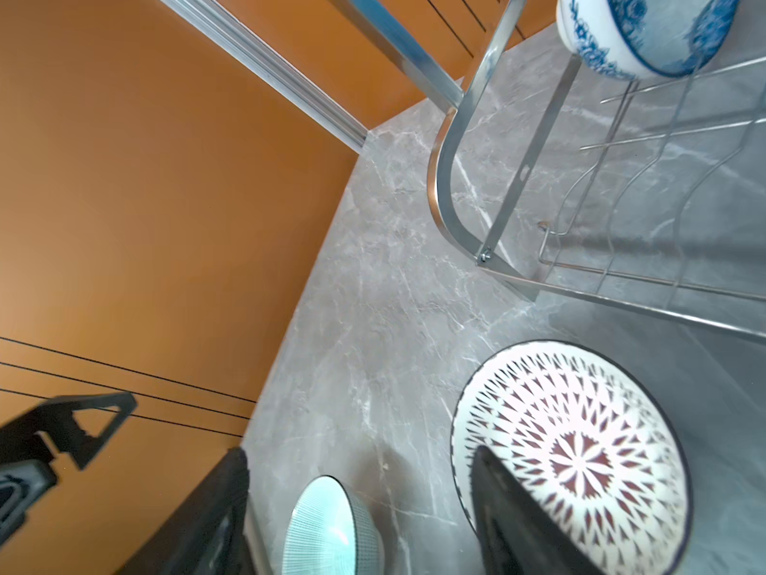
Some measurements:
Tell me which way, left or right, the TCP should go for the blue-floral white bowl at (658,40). Right
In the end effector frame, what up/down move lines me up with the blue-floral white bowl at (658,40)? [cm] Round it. 13cm up
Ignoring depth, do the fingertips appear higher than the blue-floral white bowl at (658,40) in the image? No
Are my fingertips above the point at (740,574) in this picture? Yes
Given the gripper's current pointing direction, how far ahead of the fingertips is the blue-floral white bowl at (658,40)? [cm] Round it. 20cm
